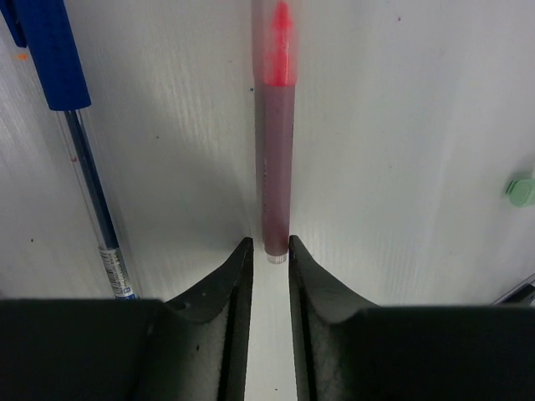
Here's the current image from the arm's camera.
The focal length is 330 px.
Sorting the blue pen @ (38, 22) and the pink pen @ (281, 38) by pixel x in descending order, which comes first, the pink pen @ (281, 38) or the blue pen @ (38, 22)?
the pink pen
If the blue pen @ (38, 22) started tipping sideways toward the pink pen @ (281, 38), which side of the blue pen @ (38, 22), right or left as the camera sees it, would need a brace?
right
To bring the camera into contact with one of the blue pen @ (38, 22) or the pink pen @ (281, 38), which needs less travel?
the blue pen
